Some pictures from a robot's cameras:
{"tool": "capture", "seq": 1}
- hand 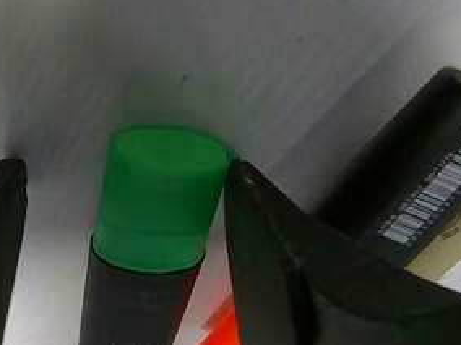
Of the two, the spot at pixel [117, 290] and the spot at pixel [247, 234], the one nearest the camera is the spot at pixel [247, 234].
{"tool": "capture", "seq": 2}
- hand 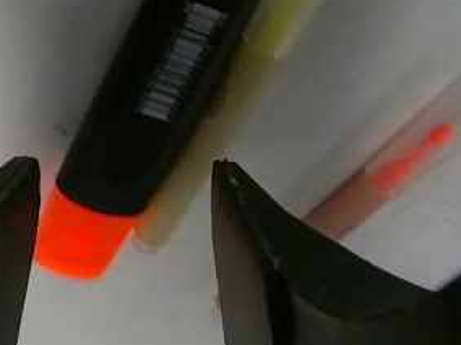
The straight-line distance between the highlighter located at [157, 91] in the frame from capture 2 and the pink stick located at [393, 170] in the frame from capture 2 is 78 mm.
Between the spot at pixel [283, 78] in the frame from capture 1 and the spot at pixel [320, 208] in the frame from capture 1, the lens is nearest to the spot at pixel [283, 78] in the frame from capture 1.
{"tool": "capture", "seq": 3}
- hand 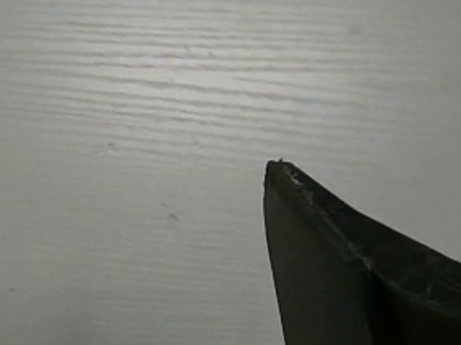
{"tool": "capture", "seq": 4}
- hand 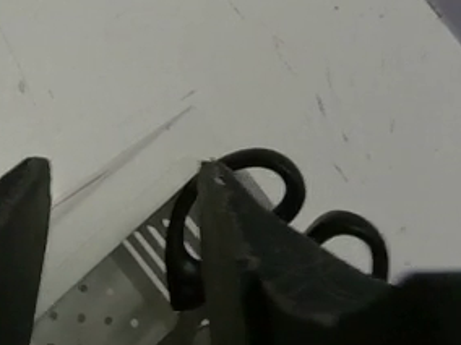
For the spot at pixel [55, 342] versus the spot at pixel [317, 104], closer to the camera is the spot at pixel [55, 342].
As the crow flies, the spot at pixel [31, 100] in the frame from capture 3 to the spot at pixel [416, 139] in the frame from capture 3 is 178 mm.
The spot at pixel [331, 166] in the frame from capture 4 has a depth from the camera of 408 mm.
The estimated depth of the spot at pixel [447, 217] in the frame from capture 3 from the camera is 305 mm.
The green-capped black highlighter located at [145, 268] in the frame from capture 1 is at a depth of 151 mm.
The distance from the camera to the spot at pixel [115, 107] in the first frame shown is 137 mm.
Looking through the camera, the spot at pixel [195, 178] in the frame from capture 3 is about 290 mm away.
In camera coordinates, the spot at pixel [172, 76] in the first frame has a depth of 133 mm.
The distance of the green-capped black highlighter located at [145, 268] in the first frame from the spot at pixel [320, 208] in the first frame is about 44 mm.
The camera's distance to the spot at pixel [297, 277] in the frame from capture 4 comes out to 83 mm.
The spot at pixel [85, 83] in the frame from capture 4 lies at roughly 330 mm from the camera.
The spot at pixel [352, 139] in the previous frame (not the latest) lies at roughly 302 mm from the camera.
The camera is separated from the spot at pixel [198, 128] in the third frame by 292 mm.
